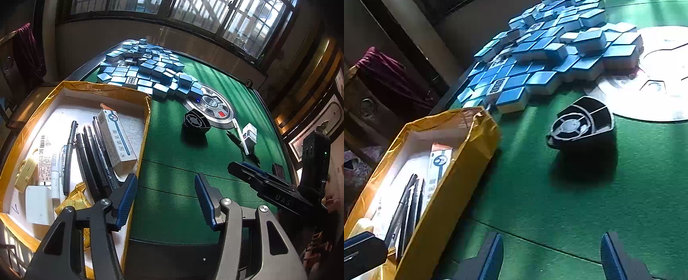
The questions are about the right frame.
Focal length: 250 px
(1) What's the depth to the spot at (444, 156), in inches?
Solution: 12.3 in
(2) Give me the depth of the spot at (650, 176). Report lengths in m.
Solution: 0.181 m
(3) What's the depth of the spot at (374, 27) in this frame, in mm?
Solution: 1464 mm
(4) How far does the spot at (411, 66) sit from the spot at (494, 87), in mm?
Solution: 1580 mm
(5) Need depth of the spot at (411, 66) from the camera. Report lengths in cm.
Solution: 169.2 cm
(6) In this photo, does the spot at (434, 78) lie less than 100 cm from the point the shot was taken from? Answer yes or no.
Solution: no
